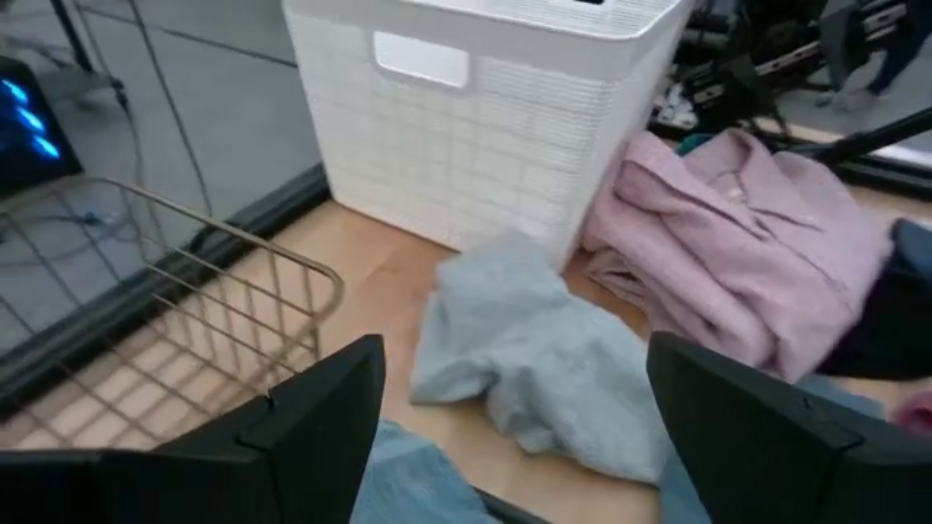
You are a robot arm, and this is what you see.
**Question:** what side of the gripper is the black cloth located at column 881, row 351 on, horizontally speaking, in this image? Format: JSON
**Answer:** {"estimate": "right"}

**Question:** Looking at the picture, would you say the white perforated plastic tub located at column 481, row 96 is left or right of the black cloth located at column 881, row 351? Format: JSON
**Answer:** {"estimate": "left"}

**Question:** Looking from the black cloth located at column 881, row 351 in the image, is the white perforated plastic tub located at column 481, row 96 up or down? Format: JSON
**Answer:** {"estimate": "up"}

